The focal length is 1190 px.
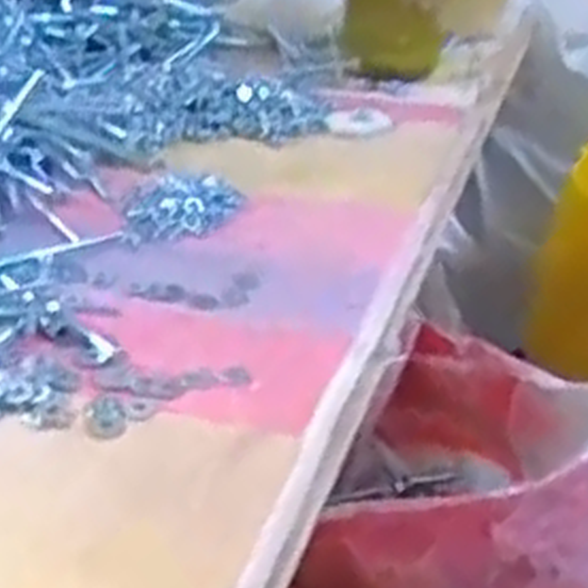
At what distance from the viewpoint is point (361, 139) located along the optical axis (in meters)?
1.014

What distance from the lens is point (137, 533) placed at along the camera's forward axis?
0.589m

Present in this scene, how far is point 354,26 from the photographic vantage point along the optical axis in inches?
47.89

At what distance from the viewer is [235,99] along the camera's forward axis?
1.039 meters

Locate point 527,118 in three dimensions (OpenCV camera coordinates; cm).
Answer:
(26.4, -20.0, 136.2)

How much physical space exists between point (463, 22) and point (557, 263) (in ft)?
0.940

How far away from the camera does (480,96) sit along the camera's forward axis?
3.604 ft

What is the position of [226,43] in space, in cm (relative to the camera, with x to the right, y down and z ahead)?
(-6.7, -25.0, 118.5)

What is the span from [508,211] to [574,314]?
15.3cm

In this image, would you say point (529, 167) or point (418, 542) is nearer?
point (418, 542)

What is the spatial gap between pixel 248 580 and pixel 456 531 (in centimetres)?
23.8

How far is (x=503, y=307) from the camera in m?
1.484

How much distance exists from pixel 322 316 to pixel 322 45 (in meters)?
0.523

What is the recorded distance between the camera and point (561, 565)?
78.8 centimetres

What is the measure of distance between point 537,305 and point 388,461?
435 millimetres

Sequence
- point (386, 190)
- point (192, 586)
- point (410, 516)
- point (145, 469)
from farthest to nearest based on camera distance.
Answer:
point (386, 190) → point (410, 516) → point (145, 469) → point (192, 586)

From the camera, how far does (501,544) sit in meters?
0.759

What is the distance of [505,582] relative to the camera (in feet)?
2.573

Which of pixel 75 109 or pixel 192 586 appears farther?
pixel 75 109

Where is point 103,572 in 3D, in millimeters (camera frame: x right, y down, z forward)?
(-91, 133, 566)

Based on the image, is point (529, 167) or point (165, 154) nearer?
point (165, 154)

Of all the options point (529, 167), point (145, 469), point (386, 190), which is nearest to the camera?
point (145, 469)

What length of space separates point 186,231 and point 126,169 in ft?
0.440
